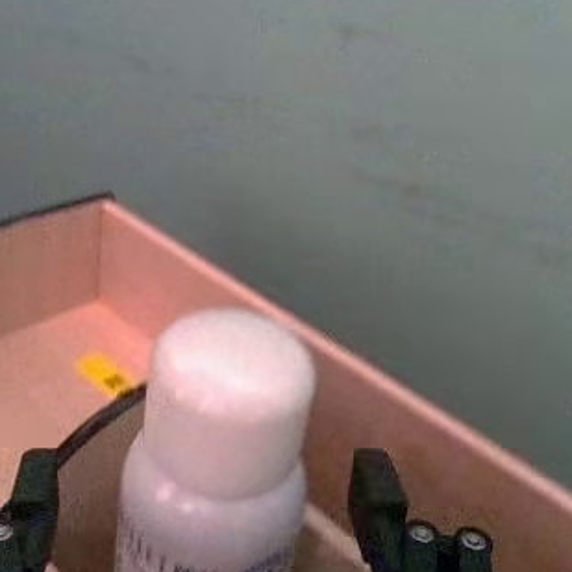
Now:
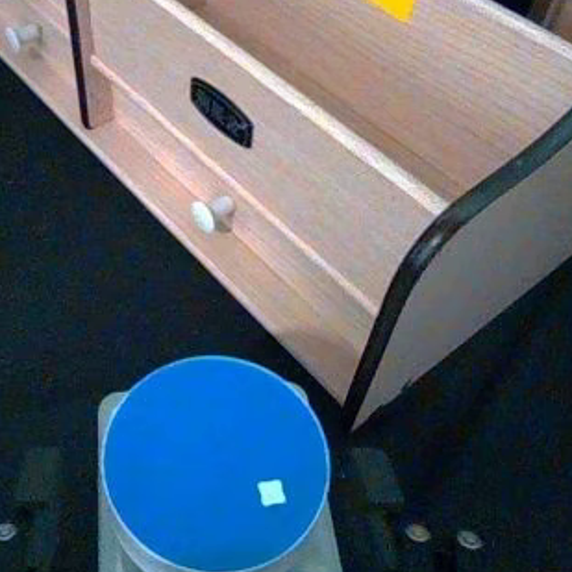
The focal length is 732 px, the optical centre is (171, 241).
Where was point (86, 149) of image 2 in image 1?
out of view
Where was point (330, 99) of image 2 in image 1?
out of view
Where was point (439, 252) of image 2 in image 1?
out of view
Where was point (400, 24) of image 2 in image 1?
out of view
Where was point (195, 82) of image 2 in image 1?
out of view
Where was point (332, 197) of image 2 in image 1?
out of view
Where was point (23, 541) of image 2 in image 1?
on the gripper
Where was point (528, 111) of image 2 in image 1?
out of view
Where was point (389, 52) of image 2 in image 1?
out of view
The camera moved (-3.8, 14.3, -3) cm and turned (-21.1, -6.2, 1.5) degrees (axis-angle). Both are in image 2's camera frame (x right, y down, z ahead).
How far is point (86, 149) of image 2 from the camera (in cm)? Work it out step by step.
Same point in image 1: out of view, so can't triangulate
Depth ≈ 32.0 cm
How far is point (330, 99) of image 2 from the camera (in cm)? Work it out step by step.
Same point in image 1: out of view, so can't triangulate
Depth ≈ 26.8 cm
